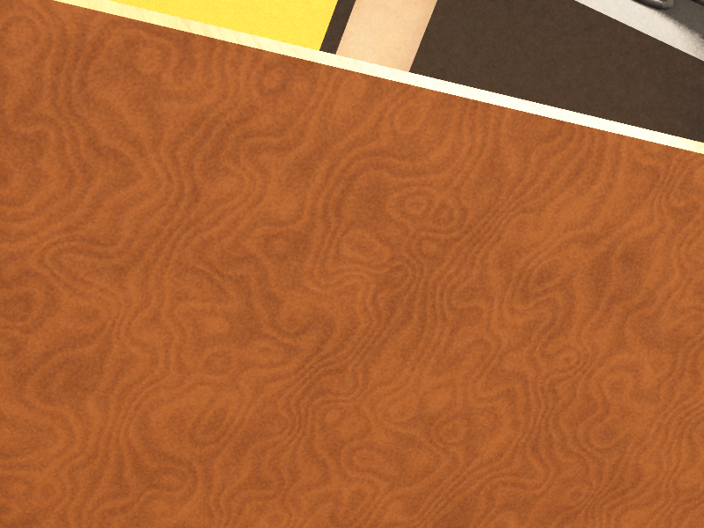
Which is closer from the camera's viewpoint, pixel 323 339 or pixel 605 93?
pixel 323 339

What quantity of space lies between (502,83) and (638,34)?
99mm

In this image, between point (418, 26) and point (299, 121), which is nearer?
point (299, 121)

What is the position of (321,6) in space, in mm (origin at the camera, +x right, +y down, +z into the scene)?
(-116, -979, 5986)

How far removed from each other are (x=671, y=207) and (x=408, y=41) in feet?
0.77

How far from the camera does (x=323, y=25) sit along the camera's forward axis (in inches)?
227.49

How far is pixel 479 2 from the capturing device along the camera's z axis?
3.484ft

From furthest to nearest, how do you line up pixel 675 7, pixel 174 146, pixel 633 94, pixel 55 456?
pixel 675 7 > pixel 633 94 > pixel 55 456 > pixel 174 146

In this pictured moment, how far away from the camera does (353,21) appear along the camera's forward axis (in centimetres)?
111.7

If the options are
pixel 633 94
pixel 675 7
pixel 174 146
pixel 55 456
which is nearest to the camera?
pixel 174 146

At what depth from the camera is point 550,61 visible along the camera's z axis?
3.458 feet

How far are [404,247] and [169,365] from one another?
156 millimetres

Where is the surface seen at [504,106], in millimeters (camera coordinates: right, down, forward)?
(88, -91, 909)

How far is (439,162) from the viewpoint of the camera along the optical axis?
0.92m

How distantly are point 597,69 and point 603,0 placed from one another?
0.06m

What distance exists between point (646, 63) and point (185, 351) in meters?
0.36

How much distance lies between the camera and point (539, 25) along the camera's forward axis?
3.445ft

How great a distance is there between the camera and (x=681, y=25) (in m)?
1.08

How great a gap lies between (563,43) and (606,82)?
0.127ft

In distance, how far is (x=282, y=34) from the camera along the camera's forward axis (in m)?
5.52

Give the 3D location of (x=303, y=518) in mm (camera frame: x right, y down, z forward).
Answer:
(-32, 166, 1028)

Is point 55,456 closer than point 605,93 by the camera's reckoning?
Yes

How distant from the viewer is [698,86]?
1020mm
